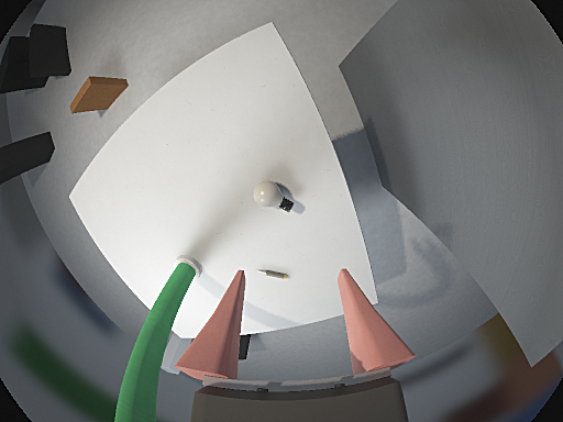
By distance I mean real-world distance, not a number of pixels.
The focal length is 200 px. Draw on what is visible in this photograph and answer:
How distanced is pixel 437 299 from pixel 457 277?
0.38m

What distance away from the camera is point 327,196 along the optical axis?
0.44 metres

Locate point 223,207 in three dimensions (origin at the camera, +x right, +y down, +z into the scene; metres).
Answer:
(-0.137, -0.009, 0.470)

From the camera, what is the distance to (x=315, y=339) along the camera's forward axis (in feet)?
7.06

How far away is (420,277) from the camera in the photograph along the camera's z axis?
1.66m

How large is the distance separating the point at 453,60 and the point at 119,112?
1986mm

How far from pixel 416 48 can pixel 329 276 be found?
694mm

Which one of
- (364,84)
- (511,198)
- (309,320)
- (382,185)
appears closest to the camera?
(511,198)

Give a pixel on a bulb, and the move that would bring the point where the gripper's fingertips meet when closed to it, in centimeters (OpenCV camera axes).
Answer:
[271, 196], offset (-2.8, -7.4, 25.9)

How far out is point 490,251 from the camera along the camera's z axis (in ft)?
1.12

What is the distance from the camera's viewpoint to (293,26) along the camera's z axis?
0.90 meters

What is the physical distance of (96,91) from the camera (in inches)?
31.93

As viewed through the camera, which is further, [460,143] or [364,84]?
[364,84]

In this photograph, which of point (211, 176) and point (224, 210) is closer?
point (211, 176)

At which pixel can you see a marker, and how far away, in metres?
[274, 274], 0.532 metres

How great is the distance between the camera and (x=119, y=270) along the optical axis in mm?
624

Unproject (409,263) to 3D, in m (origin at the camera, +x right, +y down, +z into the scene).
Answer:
(1.187, 0.484, 1.587)

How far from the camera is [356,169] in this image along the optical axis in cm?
127.7

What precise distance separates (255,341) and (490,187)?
108.03 inches
